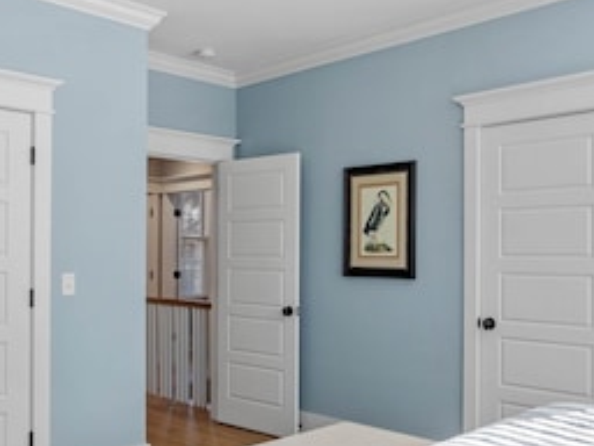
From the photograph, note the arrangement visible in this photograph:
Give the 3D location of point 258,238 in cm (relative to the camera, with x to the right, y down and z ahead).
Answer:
(-28, 12, 505)

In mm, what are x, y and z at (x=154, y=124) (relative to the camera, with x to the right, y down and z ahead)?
(-990, -679, 4837)

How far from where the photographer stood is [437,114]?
4.17 metres

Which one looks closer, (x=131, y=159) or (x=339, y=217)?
(x=131, y=159)

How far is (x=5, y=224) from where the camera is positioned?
343 centimetres

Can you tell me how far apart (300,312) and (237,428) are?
1.02 metres

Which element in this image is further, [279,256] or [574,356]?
[279,256]

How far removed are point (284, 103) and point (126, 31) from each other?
56.3 inches

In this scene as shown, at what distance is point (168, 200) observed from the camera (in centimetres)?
789

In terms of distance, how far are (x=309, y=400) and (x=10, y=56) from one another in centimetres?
291

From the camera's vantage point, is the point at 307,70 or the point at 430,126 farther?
the point at 307,70

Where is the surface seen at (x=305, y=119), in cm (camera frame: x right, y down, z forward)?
(6, -73, 495)

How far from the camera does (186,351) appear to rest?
604cm

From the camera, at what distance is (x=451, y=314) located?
13.2 ft

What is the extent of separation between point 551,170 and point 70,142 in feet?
8.34

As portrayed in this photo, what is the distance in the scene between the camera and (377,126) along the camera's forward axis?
451 centimetres

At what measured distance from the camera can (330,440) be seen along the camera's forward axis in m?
2.65

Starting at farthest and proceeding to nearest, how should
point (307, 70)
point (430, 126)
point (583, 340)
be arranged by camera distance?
point (307, 70) → point (430, 126) → point (583, 340)

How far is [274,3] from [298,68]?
106cm

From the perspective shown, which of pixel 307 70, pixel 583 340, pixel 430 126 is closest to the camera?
pixel 583 340

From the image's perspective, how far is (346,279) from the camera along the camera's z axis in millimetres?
4664

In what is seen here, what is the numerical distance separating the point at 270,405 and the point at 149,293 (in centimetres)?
336

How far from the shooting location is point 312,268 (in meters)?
4.91
